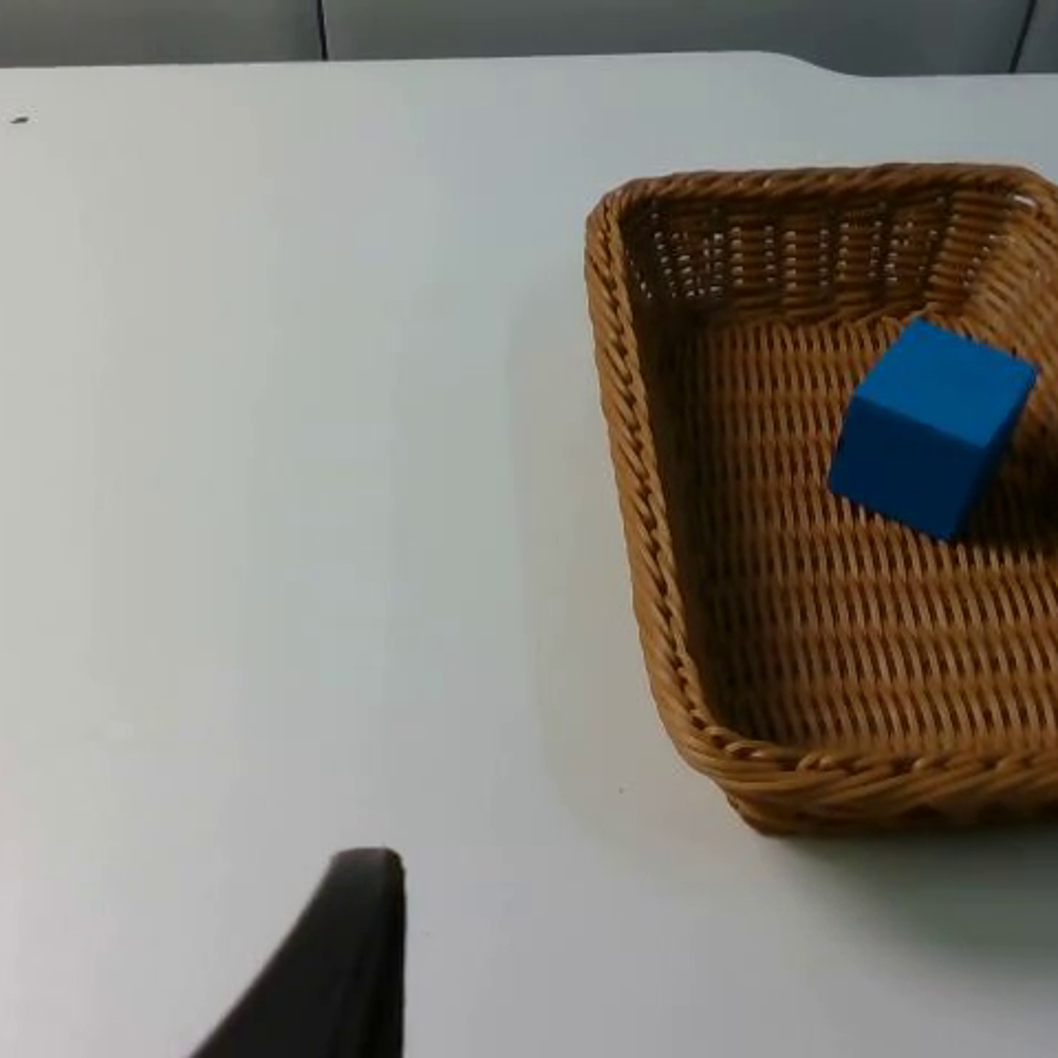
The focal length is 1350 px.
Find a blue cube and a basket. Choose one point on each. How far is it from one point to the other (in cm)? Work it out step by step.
Blue cube: at (929, 426), depth ≈ 47.3 cm
Basket: at (638, 554), depth ≈ 43.9 cm
Gap in the image plane ≈ 11.4 cm
Depth gap = 47.3 − 43.9 = 3.4 cm
Distance = √(gap in the image plane² + depth gap²) = √(11.4² + 3.4²) = 11.9 cm
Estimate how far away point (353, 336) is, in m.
0.609
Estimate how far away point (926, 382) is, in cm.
48.6
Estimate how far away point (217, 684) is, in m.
0.486
